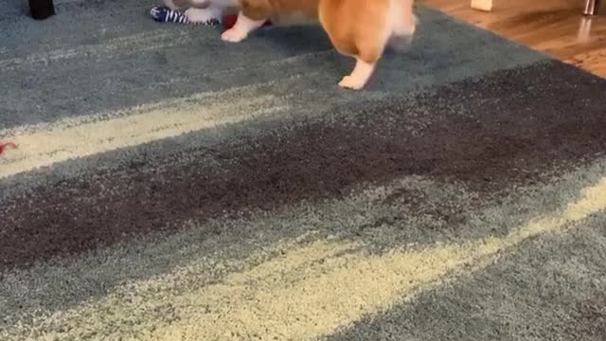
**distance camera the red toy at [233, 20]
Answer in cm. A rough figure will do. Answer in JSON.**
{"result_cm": 321}

